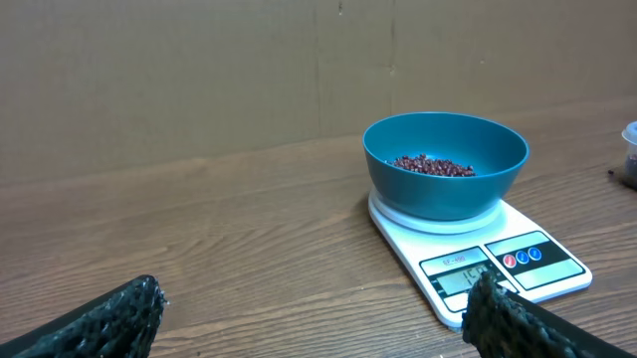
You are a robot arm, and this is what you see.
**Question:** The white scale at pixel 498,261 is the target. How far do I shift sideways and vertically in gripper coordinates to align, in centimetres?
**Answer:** 16.8 right, then 12.9 down

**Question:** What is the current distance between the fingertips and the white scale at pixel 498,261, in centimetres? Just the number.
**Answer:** 27.0

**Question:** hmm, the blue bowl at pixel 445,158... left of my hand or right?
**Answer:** right

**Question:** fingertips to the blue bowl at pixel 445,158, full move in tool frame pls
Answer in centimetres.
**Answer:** 16.2 right, then 8.7 down, then 31.9 forward

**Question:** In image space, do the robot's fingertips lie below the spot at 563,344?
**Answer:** no

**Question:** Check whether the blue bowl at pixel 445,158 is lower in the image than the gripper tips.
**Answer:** no

